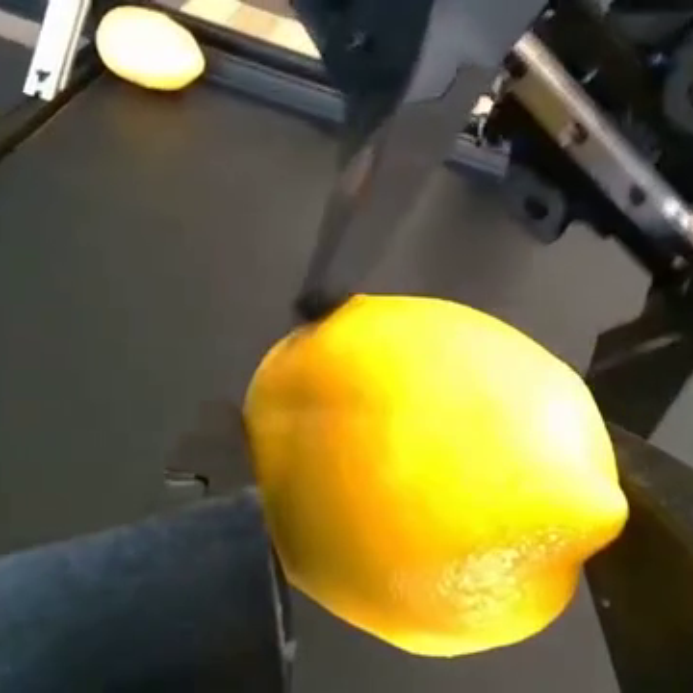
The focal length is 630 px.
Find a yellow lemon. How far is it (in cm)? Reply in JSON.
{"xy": [434, 459], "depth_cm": 8.4}
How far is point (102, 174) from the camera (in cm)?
42.0
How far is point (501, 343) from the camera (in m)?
0.095
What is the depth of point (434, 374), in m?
0.089
